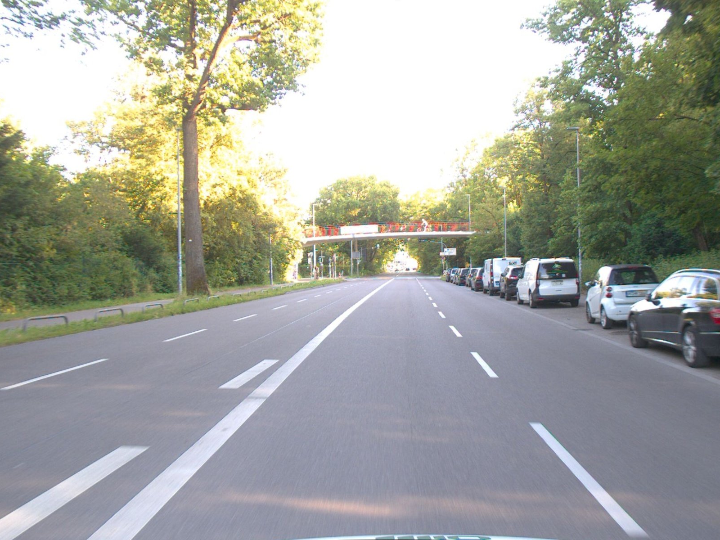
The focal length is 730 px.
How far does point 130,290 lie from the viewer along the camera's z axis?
35466 millimetres

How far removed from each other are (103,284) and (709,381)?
2768 cm

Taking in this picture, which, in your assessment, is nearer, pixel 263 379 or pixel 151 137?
pixel 263 379

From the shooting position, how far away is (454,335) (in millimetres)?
16185

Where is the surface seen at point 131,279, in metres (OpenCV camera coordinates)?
(-10.98, 0.43, 35.50)

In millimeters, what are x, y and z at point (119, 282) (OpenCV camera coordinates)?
(-10923, 531, 33628)

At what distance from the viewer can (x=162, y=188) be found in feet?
141

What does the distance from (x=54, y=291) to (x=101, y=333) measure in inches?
466

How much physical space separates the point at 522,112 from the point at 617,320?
3453 centimetres

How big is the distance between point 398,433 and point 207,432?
175 centimetres

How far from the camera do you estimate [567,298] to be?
27.7 meters

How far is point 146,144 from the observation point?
46.5 metres

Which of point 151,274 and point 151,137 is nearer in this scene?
point 151,274

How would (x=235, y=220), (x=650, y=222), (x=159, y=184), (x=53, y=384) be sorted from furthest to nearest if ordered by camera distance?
(x=235, y=220) > (x=159, y=184) > (x=650, y=222) > (x=53, y=384)

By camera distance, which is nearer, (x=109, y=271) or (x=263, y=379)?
(x=263, y=379)

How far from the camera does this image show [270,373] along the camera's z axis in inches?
412

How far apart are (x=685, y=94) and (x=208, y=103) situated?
2271 cm

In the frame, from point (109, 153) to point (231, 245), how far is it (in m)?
9.49

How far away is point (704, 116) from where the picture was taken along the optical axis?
17341 millimetres

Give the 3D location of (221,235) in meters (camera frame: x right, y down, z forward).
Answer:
(-9.62, -2.32, 51.19)

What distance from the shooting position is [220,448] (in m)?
6.17

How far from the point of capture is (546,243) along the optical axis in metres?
48.2

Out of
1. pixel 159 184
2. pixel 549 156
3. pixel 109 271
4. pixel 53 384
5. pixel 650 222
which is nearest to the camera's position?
pixel 53 384
